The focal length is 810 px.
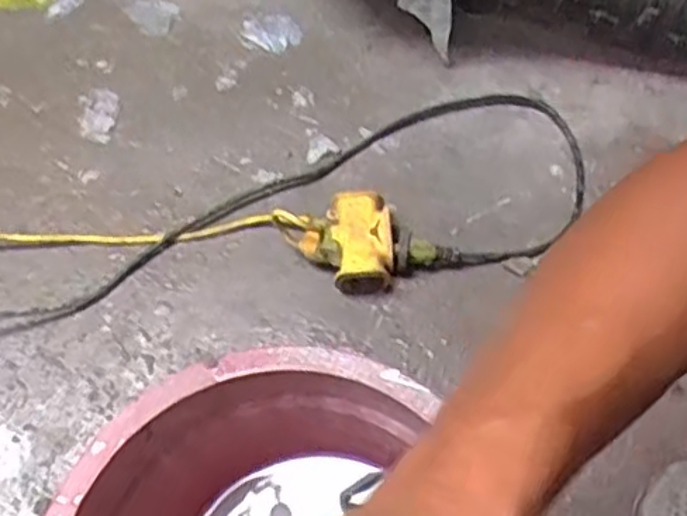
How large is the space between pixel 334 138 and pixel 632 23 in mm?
296

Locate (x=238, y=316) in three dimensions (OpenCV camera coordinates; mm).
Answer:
(-95, 53, 740)

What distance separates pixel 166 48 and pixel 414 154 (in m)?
0.292

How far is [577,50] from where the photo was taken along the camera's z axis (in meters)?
0.784

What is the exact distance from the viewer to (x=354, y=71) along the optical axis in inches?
32.79

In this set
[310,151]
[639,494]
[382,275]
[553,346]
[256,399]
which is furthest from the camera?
[310,151]

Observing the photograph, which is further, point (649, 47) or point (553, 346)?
point (649, 47)

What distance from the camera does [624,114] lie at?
772 mm

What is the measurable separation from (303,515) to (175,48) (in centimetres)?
51.4

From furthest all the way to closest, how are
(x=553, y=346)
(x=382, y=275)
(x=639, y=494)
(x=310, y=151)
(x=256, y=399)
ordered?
(x=310, y=151), (x=382, y=275), (x=639, y=494), (x=256, y=399), (x=553, y=346)

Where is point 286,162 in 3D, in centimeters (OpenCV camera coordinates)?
(-5.6, -9.3, 79.8)

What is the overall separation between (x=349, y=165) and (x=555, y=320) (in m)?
0.516

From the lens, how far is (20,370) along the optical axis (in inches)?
28.94

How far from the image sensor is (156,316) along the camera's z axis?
2.463ft

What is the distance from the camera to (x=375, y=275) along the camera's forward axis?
2.315ft

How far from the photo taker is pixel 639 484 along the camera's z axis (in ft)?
2.078

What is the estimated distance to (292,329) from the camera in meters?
0.729

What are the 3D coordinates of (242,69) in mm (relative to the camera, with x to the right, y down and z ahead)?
(-105, -196, 848)

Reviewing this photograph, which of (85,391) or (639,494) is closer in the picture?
(639,494)

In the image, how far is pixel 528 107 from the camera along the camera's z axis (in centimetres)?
78.7

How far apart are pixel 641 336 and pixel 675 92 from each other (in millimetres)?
567

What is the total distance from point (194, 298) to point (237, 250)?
59mm
